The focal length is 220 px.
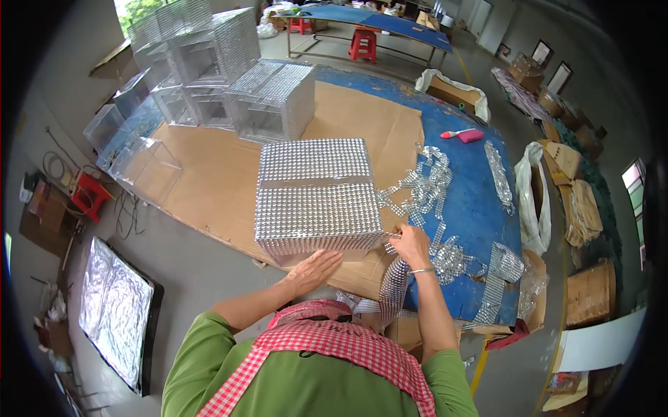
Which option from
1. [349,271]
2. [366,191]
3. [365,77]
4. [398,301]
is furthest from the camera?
[365,77]

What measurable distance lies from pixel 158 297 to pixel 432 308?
1.598 meters

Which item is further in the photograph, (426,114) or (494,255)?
(426,114)

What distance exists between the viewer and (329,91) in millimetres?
956

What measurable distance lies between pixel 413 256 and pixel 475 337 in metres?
1.335

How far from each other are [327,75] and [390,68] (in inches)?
60.31

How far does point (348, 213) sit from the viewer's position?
0.436 meters

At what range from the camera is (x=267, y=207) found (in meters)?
0.427

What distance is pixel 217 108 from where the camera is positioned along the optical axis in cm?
85.6

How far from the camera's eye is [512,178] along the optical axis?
0.874 meters

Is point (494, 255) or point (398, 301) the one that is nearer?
point (398, 301)

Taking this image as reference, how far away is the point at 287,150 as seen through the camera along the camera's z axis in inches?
19.38

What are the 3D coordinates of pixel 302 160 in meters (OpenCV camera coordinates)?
(-0.067, -0.118, 0.485)

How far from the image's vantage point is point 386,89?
1.024 m

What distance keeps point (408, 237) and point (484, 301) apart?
20.38 inches

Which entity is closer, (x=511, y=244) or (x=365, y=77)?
(x=511, y=244)

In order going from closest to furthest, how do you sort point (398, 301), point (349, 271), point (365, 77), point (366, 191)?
1. point (366, 191)
2. point (398, 301)
3. point (349, 271)
4. point (365, 77)

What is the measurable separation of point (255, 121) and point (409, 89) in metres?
0.895

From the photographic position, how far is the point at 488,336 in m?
0.674

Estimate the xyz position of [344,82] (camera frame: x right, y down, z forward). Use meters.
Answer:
(0.071, -0.702, 1.009)

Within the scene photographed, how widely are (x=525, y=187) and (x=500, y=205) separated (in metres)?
0.299

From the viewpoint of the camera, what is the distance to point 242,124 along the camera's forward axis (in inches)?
29.69

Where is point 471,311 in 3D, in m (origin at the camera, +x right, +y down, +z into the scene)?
(0.490, 0.349, 0.572)
